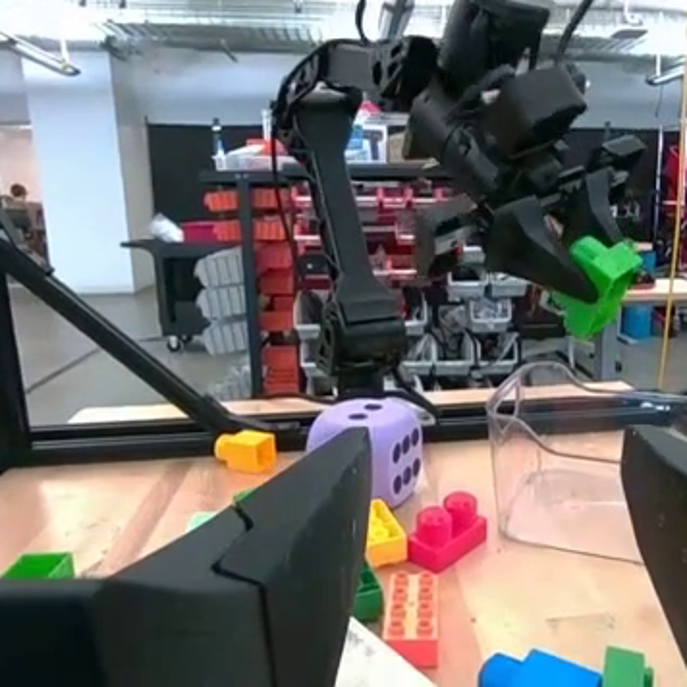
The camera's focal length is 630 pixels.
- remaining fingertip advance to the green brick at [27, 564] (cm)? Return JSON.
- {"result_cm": 22.4}
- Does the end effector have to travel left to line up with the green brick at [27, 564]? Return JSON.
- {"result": true}
